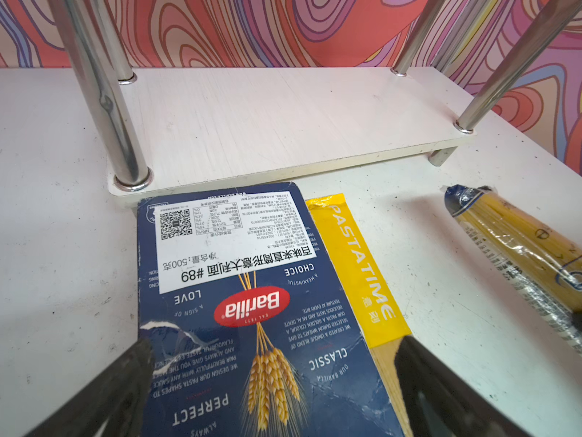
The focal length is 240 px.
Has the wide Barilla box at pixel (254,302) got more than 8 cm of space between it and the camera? Yes
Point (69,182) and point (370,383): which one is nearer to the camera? Point (370,383)
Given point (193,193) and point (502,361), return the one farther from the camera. Point (502,361)
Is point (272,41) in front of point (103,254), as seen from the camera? No
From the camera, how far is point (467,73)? 70.8 cm
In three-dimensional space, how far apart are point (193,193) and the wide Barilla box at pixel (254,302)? 9.8 cm
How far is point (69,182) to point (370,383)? 33.8 cm
